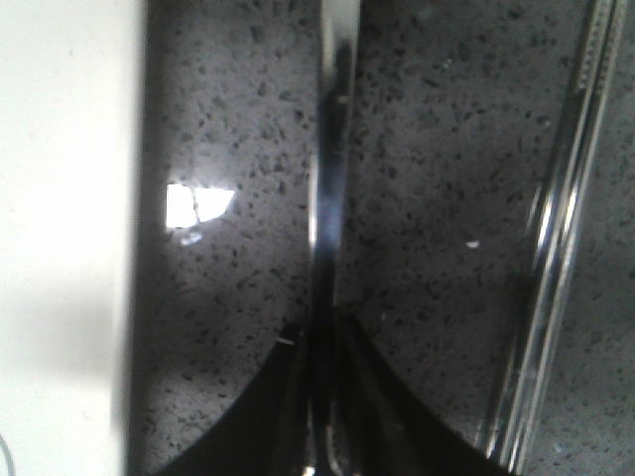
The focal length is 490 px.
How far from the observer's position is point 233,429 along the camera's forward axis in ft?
0.24

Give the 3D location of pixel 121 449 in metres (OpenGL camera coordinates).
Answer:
(-0.050, -0.058, -0.128)

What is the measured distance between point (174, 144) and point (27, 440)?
8.6 centimetres

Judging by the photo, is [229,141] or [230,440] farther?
[229,141]

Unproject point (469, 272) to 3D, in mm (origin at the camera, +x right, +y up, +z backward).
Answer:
(39, -11, -124)

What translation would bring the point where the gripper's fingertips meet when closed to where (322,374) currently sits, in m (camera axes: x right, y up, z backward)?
(-0.001, -0.005, -0.006)

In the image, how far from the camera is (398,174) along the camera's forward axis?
0.12 metres

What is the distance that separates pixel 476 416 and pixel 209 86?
11.0 centimetres

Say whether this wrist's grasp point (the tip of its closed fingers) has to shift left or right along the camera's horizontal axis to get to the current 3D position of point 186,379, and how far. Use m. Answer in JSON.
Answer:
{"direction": "left", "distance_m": 0.036}

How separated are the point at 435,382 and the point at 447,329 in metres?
0.01

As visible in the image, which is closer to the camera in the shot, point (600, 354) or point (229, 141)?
point (229, 141)

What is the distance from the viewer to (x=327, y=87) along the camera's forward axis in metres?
0.11

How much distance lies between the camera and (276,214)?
4.60 inches

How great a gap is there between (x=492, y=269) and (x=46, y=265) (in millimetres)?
108

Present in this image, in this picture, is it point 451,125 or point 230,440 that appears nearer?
point 230,440

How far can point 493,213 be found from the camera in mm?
120

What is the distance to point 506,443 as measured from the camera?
0.448 feet

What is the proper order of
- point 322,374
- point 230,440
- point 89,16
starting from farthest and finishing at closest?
1. point 322,374
2. point 89,16
3. point 230,440

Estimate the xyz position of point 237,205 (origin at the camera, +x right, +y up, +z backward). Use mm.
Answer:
(-18, 5, -116)

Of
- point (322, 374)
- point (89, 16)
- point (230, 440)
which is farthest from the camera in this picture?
point (322, 374)

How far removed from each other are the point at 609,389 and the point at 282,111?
115 mm

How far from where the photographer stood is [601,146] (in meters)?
0.12

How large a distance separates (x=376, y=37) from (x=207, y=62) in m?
0.04

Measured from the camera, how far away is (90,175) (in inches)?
4.34

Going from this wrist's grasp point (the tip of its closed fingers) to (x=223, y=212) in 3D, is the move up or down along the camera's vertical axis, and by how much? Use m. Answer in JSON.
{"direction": "up", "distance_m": 0.035}

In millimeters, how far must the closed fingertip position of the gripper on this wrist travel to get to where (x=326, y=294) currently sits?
16

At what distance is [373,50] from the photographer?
0.11 metres
